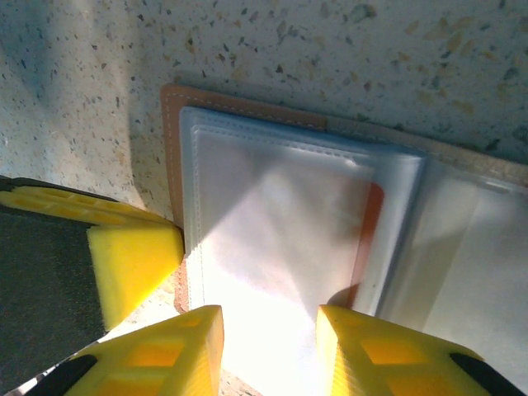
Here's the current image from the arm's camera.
Which way should I slide the picture under the crop box to centre the orange card at (x=372, y=209), left or right? Return JSON. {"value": "left"}
To spot the orange card at (x=372, y=209) near the end of an edge-to-edge sweep of the photo, should the sweep begin at the right or left edge? Return JSON. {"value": "left"}
